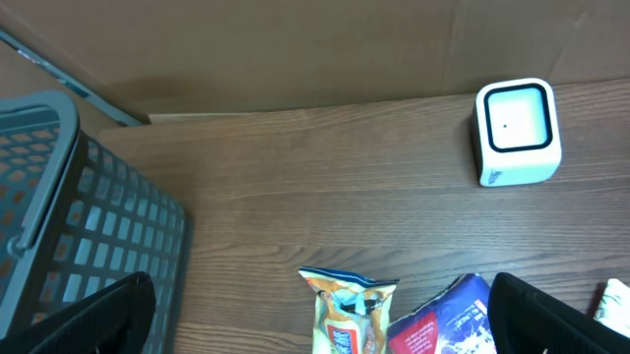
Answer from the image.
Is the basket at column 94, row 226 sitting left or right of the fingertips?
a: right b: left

b: left

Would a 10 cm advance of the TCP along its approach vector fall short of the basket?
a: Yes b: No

a: Yes

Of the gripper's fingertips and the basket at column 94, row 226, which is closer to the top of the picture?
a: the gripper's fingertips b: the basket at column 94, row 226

b: the basket at column 94, row 226

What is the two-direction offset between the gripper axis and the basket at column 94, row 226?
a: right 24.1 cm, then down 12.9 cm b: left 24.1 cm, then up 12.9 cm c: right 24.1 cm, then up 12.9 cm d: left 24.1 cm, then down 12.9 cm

d: left 24.1 cm, then down 12.9 cm

